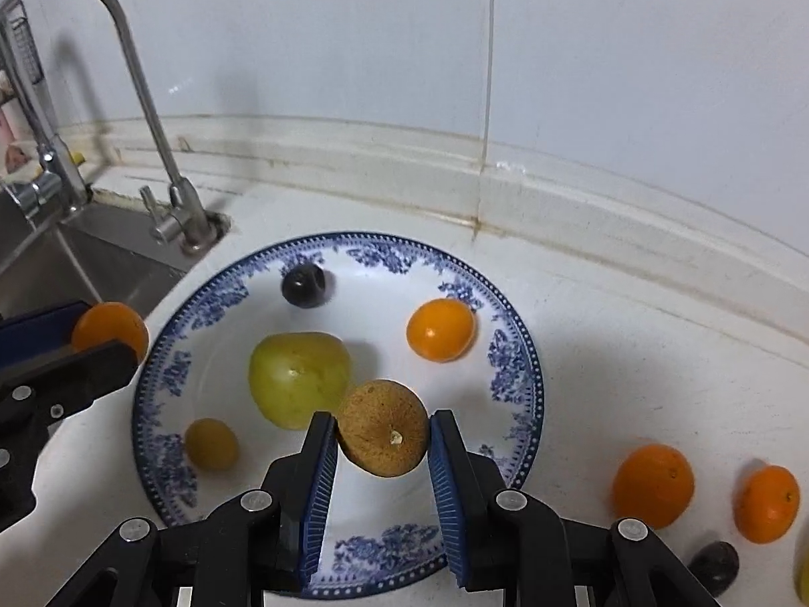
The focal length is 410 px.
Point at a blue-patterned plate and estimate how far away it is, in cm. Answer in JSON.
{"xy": [517, 387], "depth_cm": 19.6}
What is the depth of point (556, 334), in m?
0.230
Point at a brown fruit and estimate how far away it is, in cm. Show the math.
Pixel: (384, 427)
Edge pixels: (383, 379), (383, 477)
Span in pixels = 477 - 379 = 98 px
Real span ≈ 2.8 cm
Depth = focal length × real span / span in pixels = 410 × 2.8 / 98 = 11.7 cm
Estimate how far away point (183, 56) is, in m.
0.306
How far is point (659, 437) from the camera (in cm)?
17.9
